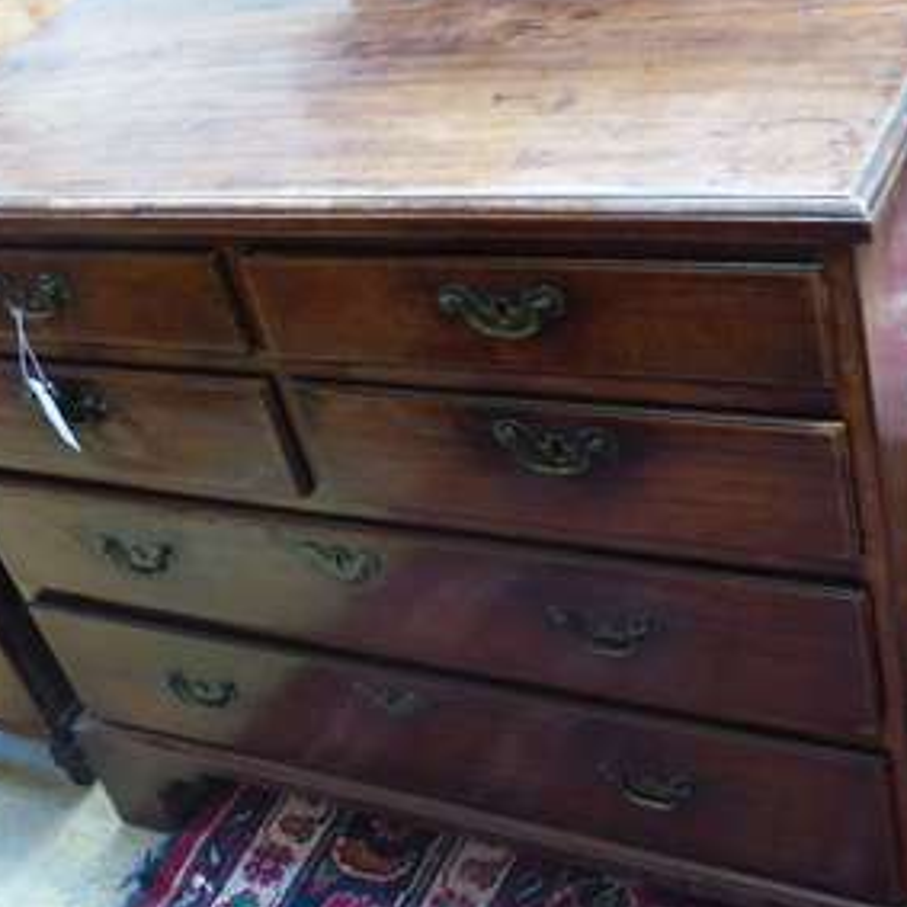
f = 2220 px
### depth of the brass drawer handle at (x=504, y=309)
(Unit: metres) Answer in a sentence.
I'd say 1.84 meters.

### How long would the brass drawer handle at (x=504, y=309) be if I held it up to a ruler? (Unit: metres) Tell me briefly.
Approximately 0.10 meters.

